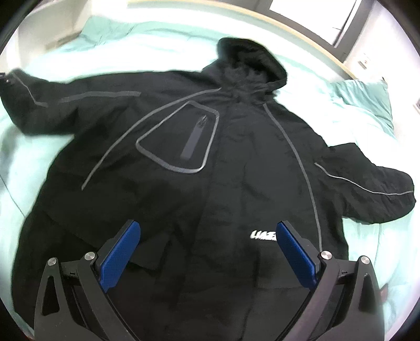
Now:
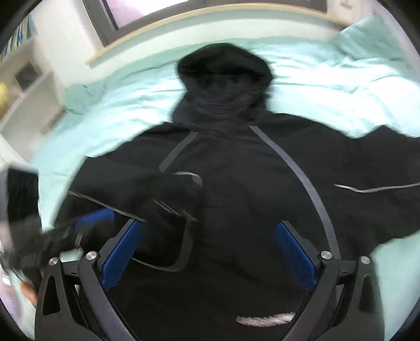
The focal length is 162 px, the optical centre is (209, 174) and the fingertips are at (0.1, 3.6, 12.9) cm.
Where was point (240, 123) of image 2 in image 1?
[255, 99]
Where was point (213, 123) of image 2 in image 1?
[236, 89]
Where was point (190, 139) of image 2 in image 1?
[215, 90]
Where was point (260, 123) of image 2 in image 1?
[268, 105]
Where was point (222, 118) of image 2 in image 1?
[243, 89]
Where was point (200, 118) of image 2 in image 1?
[227, 81]
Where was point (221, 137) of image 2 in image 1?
[240, 100]
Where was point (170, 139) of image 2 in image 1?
[197, 84]
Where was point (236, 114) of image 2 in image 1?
[254, 92]
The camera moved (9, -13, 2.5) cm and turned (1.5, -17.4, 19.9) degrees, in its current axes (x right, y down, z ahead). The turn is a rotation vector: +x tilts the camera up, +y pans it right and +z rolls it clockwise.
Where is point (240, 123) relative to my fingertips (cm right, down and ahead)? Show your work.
Match in image 1: (255, 99)
Lens distortion: too large to triangulate
Estimated depth ≈ 31.3 cm
Right of the camera ≈ 6.3 cm
Down from the camera ≈ -10.4 cm
From the fingertips = (right, down, depth) − fingertips = (6.3, -10.4, 31.3) − (0.1, 3.6, 12.9) = (6.2, -14.0, 18.4) cm
Would the fingertips close on that exact spot? no
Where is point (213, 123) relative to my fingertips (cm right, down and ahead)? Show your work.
Match in image 1: (236, 89)
Lens distortion: too large to triangulate
Estimated depth ≈ 32.2 cm
Right of the camera ≈ 0.9 cm
Down from the camera ≈ -10.5 cm
From the fingertips = (right, down, depth) − fingertips = (0.9, -10.5, 32.2) − (0.1, 3.6, 12.9) = (0.8, -14.1, 19.3) cm
Would the fingertips close on that exact spot? no
